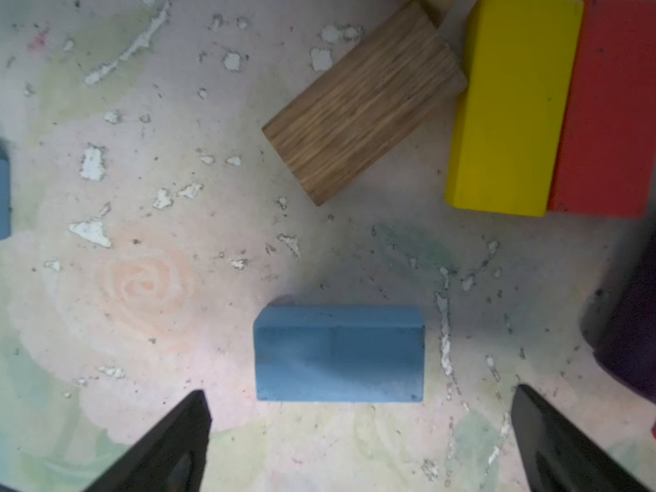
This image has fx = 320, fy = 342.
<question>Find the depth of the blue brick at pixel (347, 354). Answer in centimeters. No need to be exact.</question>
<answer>11 cm</answer>
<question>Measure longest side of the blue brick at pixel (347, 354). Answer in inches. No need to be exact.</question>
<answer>2 in</answer>
